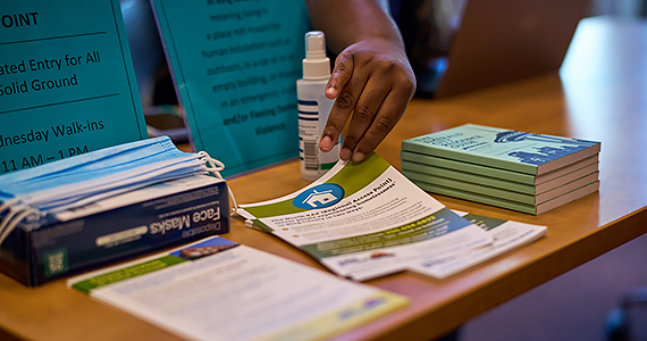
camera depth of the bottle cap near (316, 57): 81 cm
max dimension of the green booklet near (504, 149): 16 cm
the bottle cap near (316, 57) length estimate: 4 cm
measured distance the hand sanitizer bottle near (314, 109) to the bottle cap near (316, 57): 5 cm
